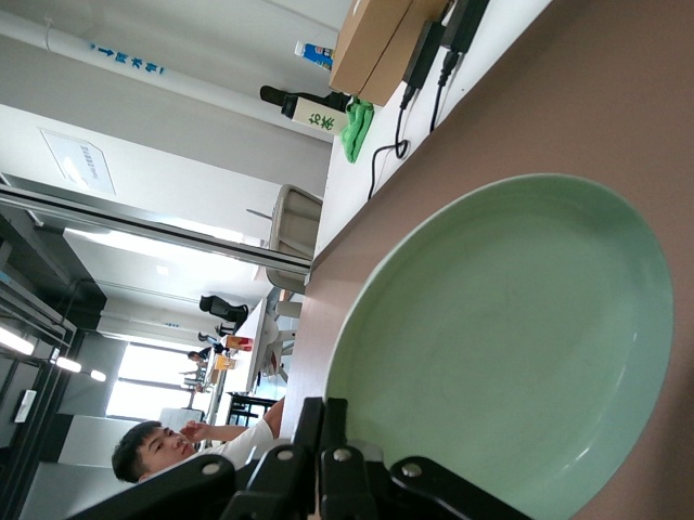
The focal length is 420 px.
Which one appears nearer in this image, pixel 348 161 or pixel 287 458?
pixel 287 458

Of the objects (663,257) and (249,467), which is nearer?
(249,467)

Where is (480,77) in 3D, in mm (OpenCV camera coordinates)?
(171, -246, 547)

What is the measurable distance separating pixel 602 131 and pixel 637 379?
0.219 meters

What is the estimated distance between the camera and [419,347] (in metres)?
0.175

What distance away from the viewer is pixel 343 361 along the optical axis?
0.158m

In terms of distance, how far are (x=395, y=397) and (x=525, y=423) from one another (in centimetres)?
6.8

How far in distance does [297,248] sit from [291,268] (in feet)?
0.839

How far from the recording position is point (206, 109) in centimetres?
275.5

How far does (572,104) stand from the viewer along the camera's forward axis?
0.364 meters

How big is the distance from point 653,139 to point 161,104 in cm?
294.2

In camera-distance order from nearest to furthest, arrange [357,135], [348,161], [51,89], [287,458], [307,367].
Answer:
[287,458], [307,367], [357,135], [348,161], [51,89]

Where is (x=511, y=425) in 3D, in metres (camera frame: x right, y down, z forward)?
(0.074, 0.074, 0.192)

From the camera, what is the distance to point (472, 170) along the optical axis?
504mm

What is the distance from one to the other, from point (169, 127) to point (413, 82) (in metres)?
2.329

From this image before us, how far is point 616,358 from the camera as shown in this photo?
0.616 ft

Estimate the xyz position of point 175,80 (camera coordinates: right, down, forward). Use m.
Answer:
(-1.117, -1.175, 2.659)

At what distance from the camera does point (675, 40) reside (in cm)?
28.4

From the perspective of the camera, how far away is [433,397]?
18.1cm

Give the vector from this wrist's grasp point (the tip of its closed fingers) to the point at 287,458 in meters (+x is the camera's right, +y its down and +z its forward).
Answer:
(-0.007, -0.009, -0.049)

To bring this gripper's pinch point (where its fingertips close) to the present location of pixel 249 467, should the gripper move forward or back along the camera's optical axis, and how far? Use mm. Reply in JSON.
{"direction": "back", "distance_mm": 43}

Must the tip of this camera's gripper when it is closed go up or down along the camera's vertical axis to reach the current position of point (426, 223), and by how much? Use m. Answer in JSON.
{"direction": "up", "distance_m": 0.077}

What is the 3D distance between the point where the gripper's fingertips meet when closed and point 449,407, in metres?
0.058

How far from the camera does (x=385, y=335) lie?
16.7 cm

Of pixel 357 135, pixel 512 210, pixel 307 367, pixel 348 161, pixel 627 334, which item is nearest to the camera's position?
pixel 512 210

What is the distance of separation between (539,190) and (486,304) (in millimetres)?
51

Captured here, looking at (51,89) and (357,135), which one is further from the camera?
(51,89)
